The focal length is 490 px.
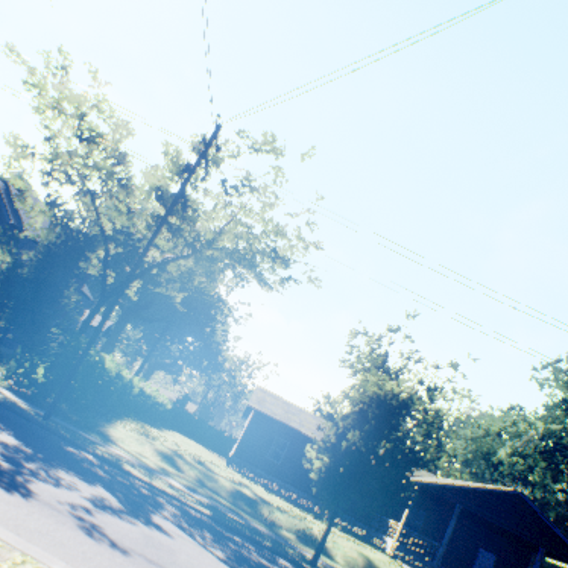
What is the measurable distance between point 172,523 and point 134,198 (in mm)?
15046

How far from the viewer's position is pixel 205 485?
766 inches

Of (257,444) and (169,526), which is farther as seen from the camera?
(257,444)

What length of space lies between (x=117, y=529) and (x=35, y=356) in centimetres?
1238

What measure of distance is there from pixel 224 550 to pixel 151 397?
28045 millimetres

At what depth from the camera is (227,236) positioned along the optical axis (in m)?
23.3

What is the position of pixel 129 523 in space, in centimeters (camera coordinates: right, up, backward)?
(-281, -433, -813)

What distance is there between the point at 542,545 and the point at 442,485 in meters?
6.45

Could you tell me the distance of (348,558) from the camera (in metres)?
19.0

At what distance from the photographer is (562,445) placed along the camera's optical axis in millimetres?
71832

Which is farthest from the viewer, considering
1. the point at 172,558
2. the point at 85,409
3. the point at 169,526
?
the point at 85,409

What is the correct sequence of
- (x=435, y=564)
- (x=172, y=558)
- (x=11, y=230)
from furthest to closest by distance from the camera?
(x=11, y=230), (x=435, y=564), (x=172, y=558)

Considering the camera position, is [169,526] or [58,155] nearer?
[169,526]

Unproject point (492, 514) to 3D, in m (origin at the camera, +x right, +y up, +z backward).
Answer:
(11.56, -13.07, -27.39)

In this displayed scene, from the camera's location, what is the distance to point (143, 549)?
707 centimetres

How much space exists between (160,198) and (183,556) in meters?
16.6

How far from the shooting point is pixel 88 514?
24.1 feet

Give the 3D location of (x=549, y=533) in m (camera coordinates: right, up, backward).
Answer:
(14.62, -14.10, -27.41)

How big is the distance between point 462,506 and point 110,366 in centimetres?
2096

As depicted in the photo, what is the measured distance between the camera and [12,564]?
4273mm

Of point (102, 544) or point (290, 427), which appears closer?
point (102, 544)

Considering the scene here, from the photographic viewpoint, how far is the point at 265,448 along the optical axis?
3171 cm

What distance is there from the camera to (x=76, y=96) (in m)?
18.7
